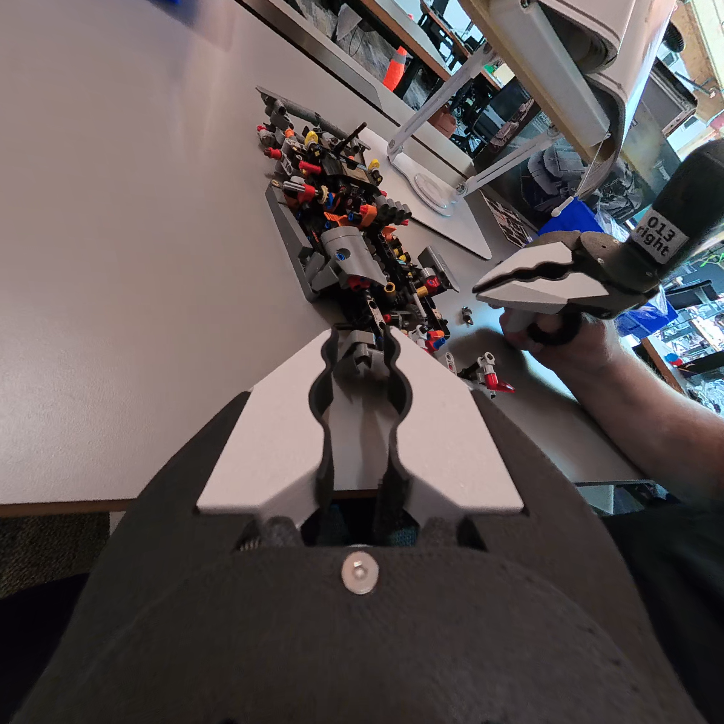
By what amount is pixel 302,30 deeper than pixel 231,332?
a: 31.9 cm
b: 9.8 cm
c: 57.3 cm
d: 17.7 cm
a: 31.9 cm
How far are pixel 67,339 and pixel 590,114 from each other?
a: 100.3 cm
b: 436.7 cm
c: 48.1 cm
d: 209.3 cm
c: 48.1 cm
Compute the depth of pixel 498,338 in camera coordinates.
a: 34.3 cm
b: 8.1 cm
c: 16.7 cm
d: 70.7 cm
a: 34.3 cm
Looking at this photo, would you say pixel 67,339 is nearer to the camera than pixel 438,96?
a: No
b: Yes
b: Yes
